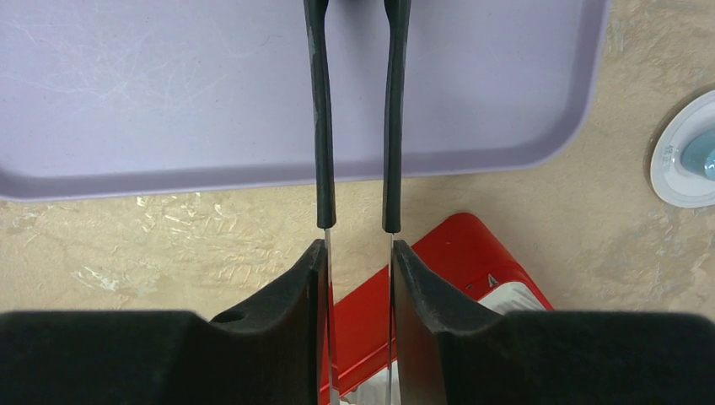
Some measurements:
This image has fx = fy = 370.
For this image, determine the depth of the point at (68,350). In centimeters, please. ~3.2 cm
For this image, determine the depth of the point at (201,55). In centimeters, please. ~16.5 cm
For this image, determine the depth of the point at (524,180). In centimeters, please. ~20.8 cm
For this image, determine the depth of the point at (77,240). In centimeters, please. ~19.6 cm
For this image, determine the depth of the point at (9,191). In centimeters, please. ~17.4 cm
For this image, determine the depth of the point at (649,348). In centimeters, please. ~3.2 cm
